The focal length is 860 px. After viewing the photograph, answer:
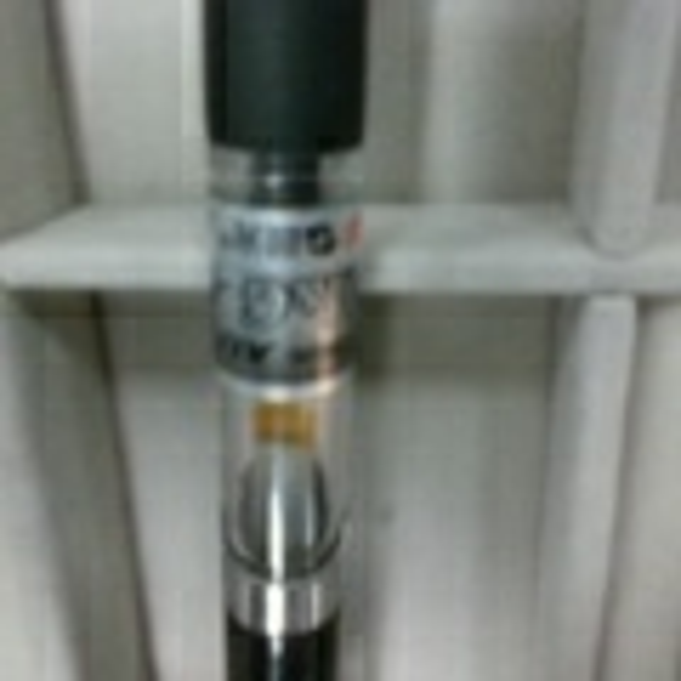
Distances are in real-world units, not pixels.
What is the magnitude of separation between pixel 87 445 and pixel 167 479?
1.2cm

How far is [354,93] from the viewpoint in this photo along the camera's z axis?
0.06m

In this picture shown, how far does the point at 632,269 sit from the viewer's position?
71 mm

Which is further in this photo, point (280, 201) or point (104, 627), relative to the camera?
point (104, 627)

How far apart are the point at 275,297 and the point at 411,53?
0.111 feet

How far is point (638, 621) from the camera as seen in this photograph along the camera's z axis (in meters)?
0.09

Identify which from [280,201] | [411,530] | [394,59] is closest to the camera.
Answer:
[280,201]

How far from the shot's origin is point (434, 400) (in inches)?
3.84

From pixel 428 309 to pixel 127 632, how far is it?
2.24 inches

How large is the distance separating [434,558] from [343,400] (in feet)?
0.14

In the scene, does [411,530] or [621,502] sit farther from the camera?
[411,530]

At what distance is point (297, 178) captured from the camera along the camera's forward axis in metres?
0.06

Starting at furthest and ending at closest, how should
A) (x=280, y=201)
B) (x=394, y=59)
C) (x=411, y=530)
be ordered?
(x=411, y=530)
(x=394, y=59)
(x=280, y=201)

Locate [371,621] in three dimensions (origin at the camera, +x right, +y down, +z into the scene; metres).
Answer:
(0.000, 0.033, 0.112)

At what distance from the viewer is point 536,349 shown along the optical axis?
9.4 cm

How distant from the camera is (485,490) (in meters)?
0.10

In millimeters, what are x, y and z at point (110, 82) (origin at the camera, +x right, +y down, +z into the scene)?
(-26, -29, 87)

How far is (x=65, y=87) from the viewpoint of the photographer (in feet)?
0.29

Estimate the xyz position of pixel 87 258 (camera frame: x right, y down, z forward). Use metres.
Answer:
(-0.025, -0.010, 0.076)

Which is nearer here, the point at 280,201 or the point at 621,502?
the point at 280,201

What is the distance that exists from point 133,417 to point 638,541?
0.191ft

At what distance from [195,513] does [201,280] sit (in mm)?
41

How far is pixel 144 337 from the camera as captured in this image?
0.10m
